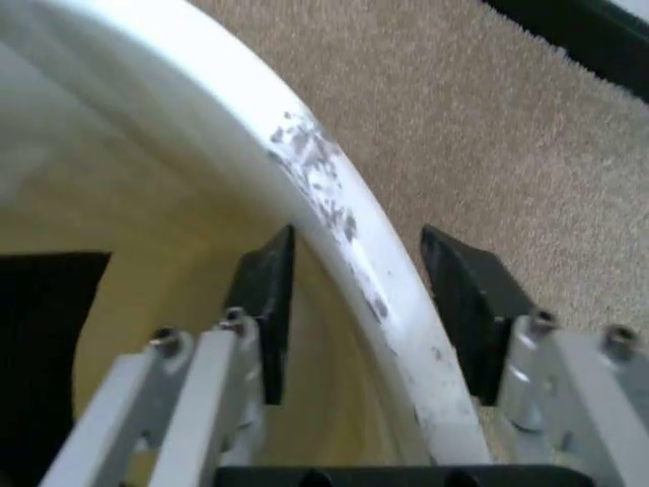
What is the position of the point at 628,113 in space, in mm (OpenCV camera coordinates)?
(299, -95, 313)

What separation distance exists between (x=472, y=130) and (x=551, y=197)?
0.09 metres

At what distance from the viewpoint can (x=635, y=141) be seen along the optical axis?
31.2 centimetres

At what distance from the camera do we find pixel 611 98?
315mm

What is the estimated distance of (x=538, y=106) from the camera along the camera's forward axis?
0.32m

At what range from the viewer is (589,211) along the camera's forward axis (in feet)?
1.03

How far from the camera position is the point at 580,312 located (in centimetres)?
31.1

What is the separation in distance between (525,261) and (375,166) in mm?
161

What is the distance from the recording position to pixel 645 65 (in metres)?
0.29

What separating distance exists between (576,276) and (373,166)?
211 millimetres

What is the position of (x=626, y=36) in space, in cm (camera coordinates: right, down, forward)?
(26.6, -13.5, 28.1)

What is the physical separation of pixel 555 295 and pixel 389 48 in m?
0.24

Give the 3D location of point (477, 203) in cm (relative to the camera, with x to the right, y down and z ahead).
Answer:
(15.5, -3.0, 32.2)

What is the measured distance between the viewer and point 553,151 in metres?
0.32

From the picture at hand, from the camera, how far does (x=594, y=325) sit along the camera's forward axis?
1.016 feet

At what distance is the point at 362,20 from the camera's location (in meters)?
0.34

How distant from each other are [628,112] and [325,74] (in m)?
0.30

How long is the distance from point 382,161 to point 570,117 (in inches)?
7.29
